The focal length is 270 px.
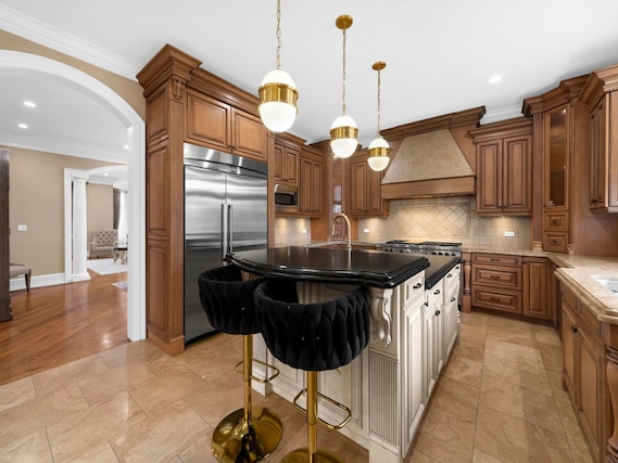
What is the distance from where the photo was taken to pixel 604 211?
2.66 m

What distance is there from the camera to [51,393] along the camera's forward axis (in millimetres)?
1877

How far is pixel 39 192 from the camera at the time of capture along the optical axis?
188 inches

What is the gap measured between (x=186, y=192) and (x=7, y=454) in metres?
2.05

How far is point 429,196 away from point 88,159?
668 centimetres

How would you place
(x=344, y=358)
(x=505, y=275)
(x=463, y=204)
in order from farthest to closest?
(x=463, y=204) → (x=505, y=275) → (x=344, y=358)

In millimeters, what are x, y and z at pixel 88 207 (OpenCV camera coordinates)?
(-7539, -810, 8720)

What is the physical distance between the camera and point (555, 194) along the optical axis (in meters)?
3.31

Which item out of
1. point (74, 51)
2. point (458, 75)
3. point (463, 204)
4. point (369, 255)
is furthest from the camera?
point (463, 204)

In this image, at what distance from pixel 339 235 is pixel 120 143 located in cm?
471

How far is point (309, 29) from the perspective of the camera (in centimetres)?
219

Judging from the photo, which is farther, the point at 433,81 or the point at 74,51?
the point at 433,81

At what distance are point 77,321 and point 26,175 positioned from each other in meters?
3.41

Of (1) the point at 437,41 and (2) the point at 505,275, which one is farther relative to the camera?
(2) the point at 505,275

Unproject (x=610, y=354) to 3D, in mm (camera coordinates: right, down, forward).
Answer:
(1272, 520, 1181)

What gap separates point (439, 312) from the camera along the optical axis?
197 centimetres

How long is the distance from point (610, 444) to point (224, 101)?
3618mm

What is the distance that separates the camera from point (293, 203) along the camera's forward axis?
452 cm

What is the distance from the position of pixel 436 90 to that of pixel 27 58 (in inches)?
157

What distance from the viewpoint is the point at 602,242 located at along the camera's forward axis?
9.71 feet

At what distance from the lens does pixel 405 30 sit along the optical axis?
88.3 inches

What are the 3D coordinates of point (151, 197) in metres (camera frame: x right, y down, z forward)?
(-1.65, -0.35, 2.69)

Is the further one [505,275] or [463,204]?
[463,204]
